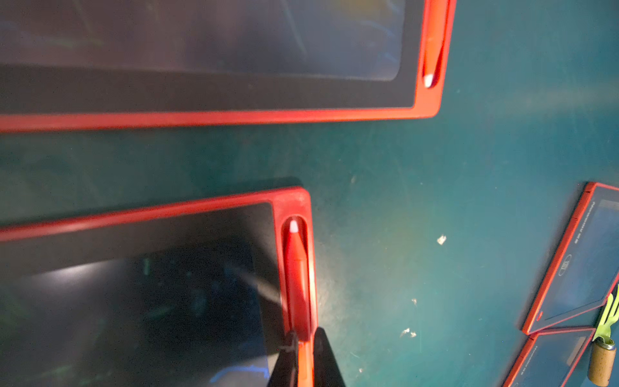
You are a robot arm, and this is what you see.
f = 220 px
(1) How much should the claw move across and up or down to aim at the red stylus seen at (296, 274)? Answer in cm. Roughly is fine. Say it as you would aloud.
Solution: Left zero centimetres, up three centimetres.
